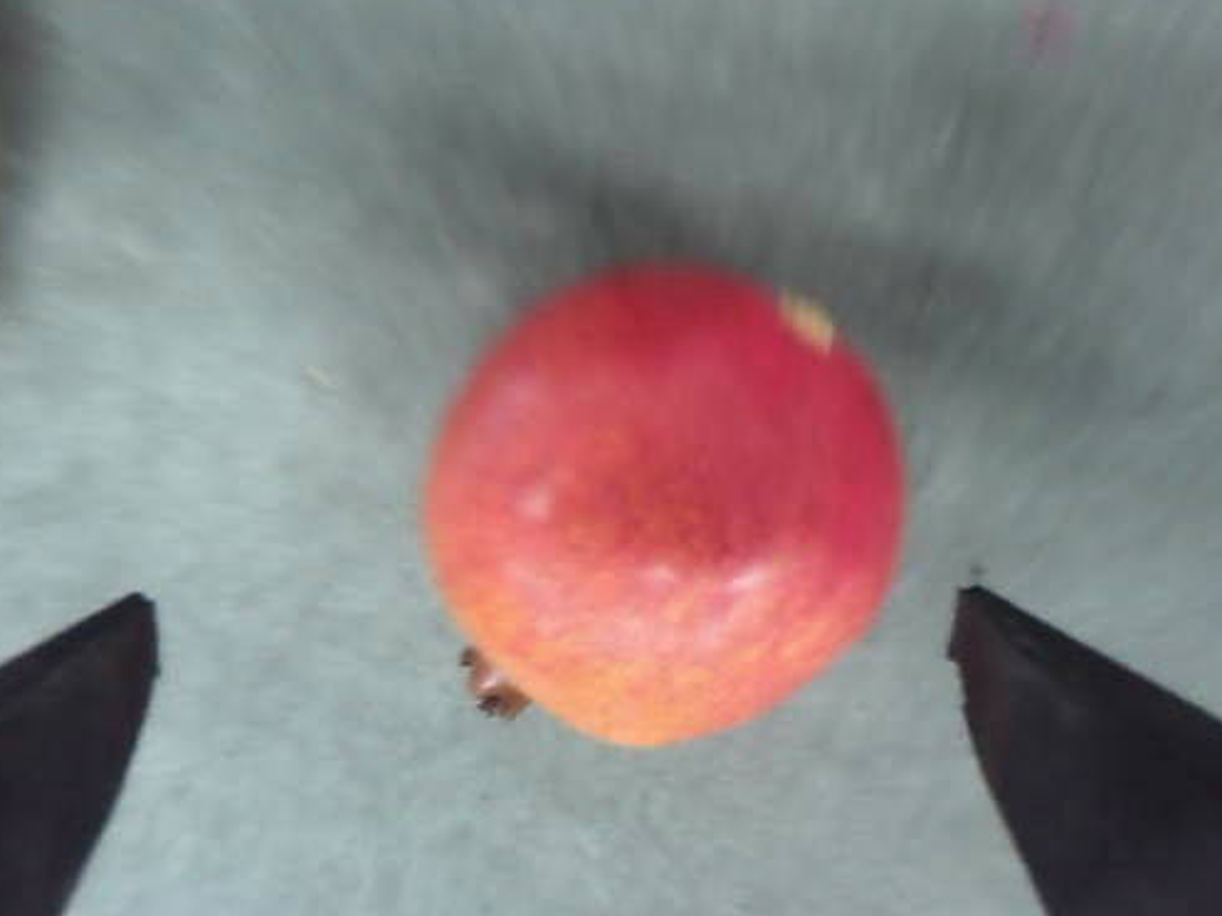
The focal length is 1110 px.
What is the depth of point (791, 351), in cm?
17.0
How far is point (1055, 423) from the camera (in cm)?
21.7
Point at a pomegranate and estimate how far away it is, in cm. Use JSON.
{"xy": [667, 504], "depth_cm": 15.8}
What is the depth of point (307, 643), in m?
0.244
